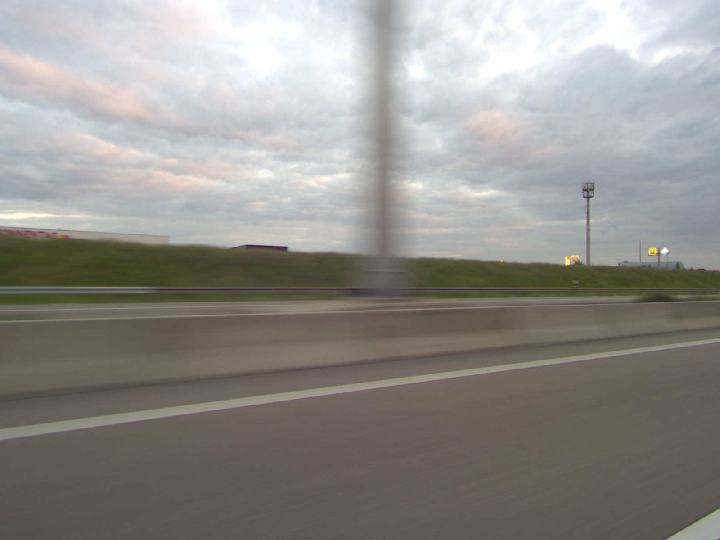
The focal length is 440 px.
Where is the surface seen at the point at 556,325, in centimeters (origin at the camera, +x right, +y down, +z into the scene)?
(442, 120, 1025)

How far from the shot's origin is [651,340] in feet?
37.3

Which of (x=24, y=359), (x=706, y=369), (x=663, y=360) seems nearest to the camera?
(x=24, y=359)

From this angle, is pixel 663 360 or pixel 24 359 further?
pixel 663 360

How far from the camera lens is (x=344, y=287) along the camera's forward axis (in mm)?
33041

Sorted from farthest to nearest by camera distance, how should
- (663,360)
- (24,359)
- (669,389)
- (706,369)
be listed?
(663,360) → (706,369) → (669,389) → (24,359)

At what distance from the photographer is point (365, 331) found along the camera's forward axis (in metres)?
7.42

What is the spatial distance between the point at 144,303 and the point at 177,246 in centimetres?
869

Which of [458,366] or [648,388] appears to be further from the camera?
[458,366]

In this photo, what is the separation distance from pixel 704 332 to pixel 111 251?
95.3 feet

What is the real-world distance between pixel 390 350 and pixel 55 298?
849 inches

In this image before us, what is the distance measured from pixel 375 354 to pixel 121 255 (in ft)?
80.8

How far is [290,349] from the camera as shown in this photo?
21.7ft

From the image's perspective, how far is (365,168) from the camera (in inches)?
343

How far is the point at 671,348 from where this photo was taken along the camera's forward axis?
10183 mm

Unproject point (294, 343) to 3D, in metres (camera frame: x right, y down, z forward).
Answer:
(-0.99, 1.06, 6.65)

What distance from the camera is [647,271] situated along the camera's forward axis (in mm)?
66297

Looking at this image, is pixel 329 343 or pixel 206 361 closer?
pixel 206 361

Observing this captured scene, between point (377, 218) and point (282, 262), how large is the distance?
24.7 m

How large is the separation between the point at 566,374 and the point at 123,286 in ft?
79.1

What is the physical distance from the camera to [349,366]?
7.00 meters

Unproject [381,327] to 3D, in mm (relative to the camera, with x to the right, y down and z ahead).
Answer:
(358, 949, 7592)

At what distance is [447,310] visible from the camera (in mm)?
8847
